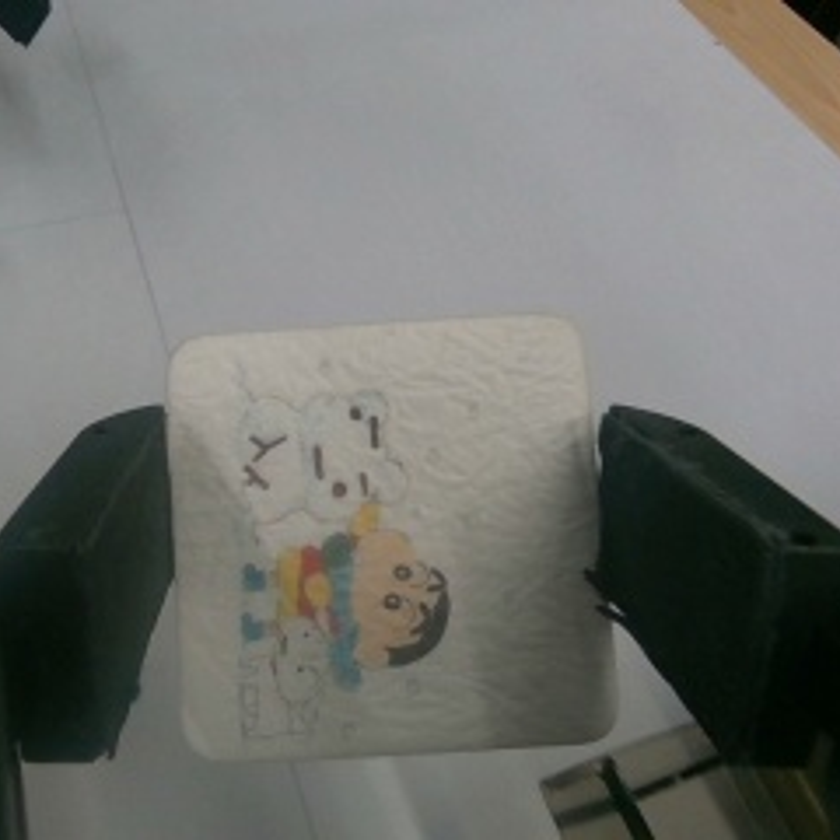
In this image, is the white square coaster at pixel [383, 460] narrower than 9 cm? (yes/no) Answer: yes
